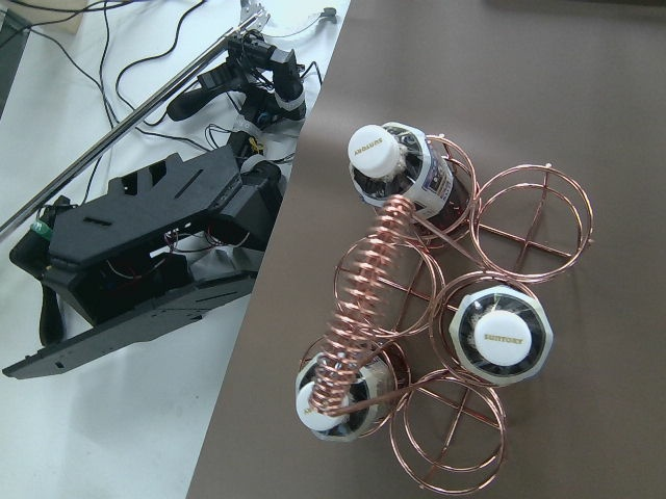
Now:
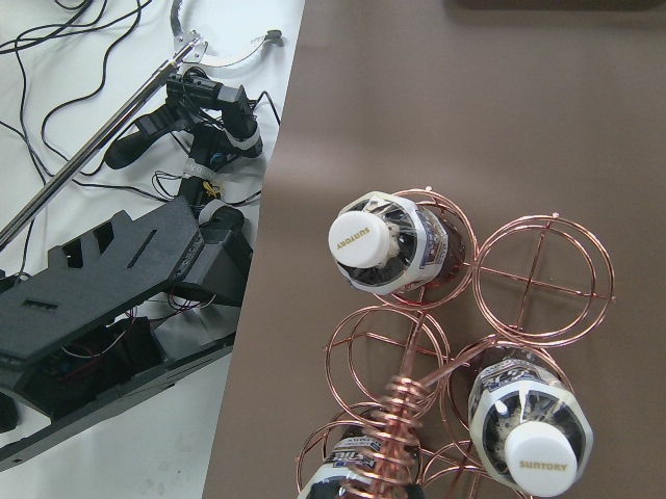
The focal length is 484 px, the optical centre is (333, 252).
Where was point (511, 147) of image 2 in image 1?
[526, 120]
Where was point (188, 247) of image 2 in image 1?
[228, 186]
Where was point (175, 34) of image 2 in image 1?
[242, 6]
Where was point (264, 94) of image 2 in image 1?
[313, 64]
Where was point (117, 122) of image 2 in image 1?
[182, 78]
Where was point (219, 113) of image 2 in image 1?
[270, 74]
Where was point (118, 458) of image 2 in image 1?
[144, 378]
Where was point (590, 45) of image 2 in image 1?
[611, 32]
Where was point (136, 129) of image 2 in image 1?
[198, 85]
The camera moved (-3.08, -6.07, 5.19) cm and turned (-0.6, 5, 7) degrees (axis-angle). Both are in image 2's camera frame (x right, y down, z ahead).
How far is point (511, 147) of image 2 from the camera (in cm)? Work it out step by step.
Same point in image 1: (526, 120)
Lens distortion: small
With the camera's turn undone = (526, 120) rotated by (0.6, -5, -7) degrees = (462, 99)
Parallax in x = 462 - 511 = -49 px
Pixels from centre = 462 - 333 = 129 px
Depth = (focal length * move right - pixels from centre * move ahead) / parallax = (484 * (-3.08) - 129 * 5.19) / (-49) = (-1490.72 - 669.51) / (-49) = -2160.23 / (-49) = 44.1 cm
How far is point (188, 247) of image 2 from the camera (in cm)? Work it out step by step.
Same point in image 1: (228, 186)
Lens distortion: small
With the camera's turn undone = (228, 186) rotated by (0.6, -5, -7) degrees = (175, 195)
Parallax in y = 195 - 247 = -52 px
Pixels from centre = 195 - 252 = -57 px
Depth = (focal length * move down - pixels from centre * move ahead) / parallax = (484 * (-6.07) - (-57) * 5.19) / (-52) = (-2937.88 - (-295.83)) / (-52) = -2642.05 / (-52) = 50.8 cm
